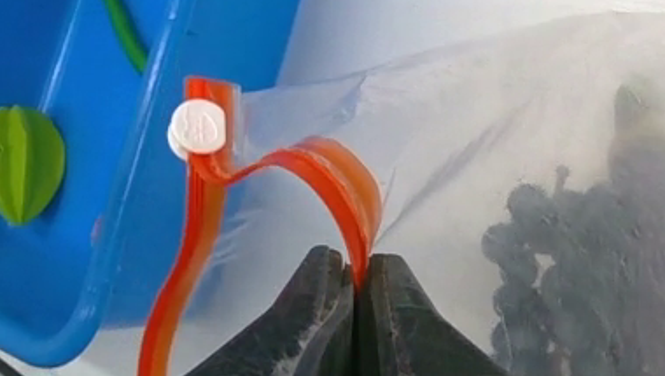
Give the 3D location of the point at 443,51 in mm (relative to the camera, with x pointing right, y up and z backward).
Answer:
(68, 82, -452)

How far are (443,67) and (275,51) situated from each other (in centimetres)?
11.8

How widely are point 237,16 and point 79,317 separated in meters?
0.193

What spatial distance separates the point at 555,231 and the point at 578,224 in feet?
0.040

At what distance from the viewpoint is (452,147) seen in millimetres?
421

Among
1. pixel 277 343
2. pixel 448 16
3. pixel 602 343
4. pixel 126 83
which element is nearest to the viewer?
pixel 277 343

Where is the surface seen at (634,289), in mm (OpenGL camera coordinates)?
(146, -49, -357)

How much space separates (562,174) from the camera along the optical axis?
38.6 centimetres

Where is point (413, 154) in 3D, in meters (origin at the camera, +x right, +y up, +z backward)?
(0.047, 0.019, -0.433)

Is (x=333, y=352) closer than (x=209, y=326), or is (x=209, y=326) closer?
(x=333, y=352)

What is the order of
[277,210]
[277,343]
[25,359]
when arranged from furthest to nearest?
1. [277,210]
2. [25,359]
3. [277,343]

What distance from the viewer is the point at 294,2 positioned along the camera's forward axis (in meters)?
0.509

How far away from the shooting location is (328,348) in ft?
0.326

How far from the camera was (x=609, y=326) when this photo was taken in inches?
14.18

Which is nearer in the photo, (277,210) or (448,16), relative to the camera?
(448,16)

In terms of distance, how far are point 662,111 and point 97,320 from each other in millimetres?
307

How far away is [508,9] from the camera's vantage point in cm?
43.6

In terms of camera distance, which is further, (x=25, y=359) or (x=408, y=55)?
(x=408, y=55)

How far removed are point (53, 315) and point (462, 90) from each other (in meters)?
0.286

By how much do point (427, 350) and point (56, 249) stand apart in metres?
0.551

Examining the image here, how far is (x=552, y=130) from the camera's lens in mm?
394

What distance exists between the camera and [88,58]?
0.638 meters

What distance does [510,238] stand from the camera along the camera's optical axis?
1.293 feet
